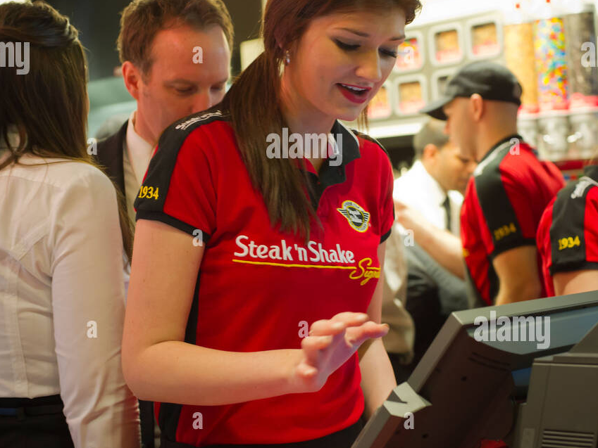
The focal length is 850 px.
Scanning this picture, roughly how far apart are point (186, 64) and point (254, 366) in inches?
43.6

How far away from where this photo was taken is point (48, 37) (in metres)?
1.74

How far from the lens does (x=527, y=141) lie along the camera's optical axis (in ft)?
13.5

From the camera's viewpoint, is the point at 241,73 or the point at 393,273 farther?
the point at 393,273

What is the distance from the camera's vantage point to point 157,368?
55.7 inches

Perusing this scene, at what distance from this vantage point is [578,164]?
158 inches

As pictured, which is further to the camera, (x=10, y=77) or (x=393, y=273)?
(x=393, y=273)

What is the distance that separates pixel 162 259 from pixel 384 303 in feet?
6.09

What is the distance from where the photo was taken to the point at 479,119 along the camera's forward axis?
3396 mm

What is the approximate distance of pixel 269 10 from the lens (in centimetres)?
165

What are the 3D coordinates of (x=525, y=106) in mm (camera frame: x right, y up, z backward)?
(1102, 573, -4114)

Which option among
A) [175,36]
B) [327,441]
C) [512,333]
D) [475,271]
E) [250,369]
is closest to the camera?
[512,333]

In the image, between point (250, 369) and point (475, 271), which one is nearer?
point (250, 369)

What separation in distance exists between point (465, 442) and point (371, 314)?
59 centimetres

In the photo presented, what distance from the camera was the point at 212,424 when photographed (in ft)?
5.08

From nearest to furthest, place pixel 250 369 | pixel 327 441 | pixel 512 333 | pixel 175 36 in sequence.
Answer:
pixel 512 333 < pixel 250 369 < pixel 327 441 < pixel 175 36

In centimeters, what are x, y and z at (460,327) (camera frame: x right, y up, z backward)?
(21, -13, -110)

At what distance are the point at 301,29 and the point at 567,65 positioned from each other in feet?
8.87

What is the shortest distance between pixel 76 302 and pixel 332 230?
19.7 inches

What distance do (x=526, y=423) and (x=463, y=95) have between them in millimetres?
2431

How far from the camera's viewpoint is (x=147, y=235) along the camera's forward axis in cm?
145

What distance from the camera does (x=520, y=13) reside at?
14.0 ft

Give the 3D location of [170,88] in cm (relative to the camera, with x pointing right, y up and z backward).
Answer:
(-34, 36, -223)
